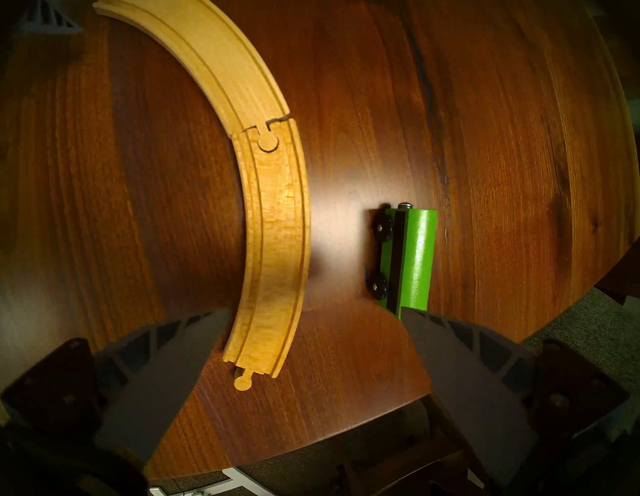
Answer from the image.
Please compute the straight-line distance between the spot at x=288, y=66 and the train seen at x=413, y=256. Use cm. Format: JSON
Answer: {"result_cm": 14.6}
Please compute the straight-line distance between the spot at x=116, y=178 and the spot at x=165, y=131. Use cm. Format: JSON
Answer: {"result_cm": 4.2}
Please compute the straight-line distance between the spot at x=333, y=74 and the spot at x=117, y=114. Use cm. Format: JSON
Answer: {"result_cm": 14.1}
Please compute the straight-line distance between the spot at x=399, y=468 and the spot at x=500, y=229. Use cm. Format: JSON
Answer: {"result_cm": 94.9}
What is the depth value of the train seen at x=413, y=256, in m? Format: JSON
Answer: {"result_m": 0.154}
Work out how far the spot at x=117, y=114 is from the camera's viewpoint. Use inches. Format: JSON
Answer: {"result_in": 5.1}
